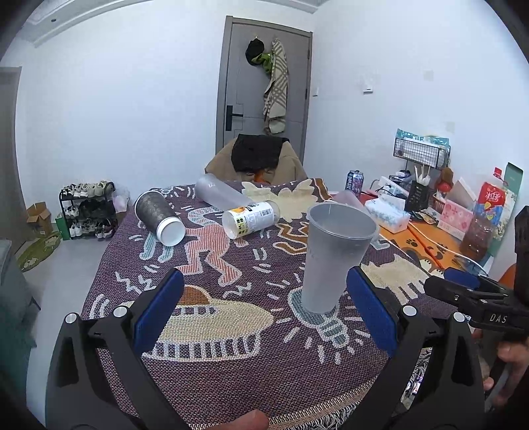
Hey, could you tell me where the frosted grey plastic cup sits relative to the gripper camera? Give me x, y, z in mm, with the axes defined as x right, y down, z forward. (75, 50, 207)
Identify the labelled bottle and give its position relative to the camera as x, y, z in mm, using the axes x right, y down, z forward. (-27, 14, 432)
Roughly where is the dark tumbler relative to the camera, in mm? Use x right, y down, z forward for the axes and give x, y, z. (-216, 7, 379)
